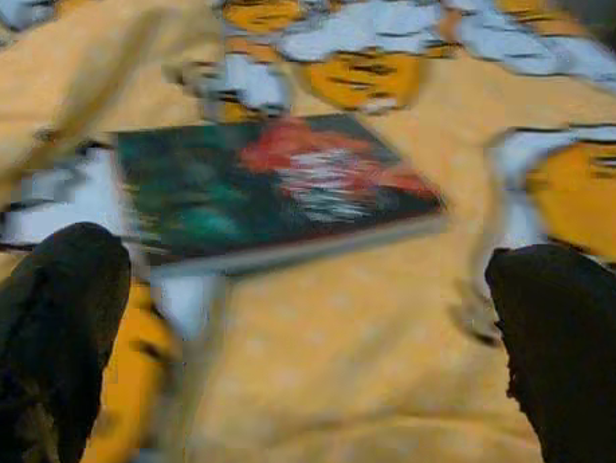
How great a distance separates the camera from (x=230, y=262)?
0.304 metres

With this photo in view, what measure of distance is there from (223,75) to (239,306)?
0.244 m

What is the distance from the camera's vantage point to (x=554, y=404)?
0.283 feet

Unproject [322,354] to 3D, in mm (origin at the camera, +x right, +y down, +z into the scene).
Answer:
(7, 64, 287)

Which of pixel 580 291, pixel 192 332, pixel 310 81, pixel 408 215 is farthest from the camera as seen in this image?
pixel 310 81

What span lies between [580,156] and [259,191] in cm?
24.5

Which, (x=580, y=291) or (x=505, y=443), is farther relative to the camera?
(x=505, y=443)

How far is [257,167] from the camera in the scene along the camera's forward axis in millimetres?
375

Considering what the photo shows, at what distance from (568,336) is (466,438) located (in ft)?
0.742

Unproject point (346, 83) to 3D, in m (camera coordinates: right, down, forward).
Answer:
(0.035, -0.134, 0.495)

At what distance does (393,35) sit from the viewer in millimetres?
576

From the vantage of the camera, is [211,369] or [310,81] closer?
[211,369]

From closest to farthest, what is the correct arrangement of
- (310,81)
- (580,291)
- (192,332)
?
(580,291) < (192,332) < (310,81)

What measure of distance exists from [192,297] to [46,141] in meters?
0.161

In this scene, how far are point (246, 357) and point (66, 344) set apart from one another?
215 mm

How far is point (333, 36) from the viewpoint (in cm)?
56.9

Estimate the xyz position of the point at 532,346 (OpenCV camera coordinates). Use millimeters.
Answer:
(37, 19, 93)

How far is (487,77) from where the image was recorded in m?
0.509

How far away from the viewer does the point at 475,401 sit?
0.292m

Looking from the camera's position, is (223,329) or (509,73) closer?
(223,329)

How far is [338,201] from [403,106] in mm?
156

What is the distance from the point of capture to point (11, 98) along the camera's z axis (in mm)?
359

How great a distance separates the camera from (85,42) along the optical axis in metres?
0.395
